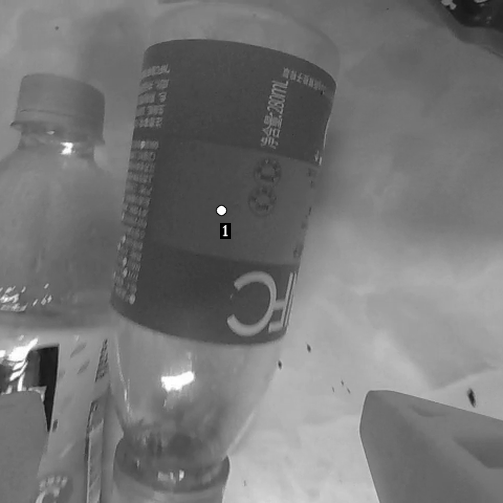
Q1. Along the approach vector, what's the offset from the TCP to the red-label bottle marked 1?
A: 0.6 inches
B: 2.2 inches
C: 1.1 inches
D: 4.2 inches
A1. C

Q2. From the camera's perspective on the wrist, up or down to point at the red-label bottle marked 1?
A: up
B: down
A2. A

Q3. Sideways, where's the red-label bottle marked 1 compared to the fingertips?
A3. right: 0.2 inches

